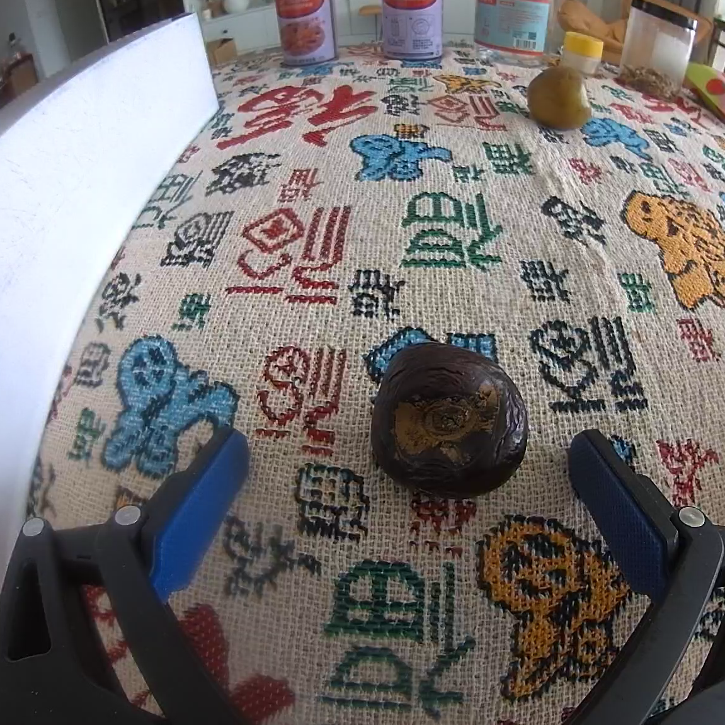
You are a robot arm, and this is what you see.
- For grasp planning: is the width of the dark brown fruit at (449,422) less than 2 in? (yes/no)
= yes
- From the camera's view, to reach the greenish-brown fruit at (558,97), which way must the dark brown fruit at (449,422) travel horizontally?
= right
- Imagine the robot picked up the greenish-brown fruit at (558,97) and placed it at the dark brown fruit at (449,422). Would it have moved the object closer to the camera or farther from the camera?
= closer
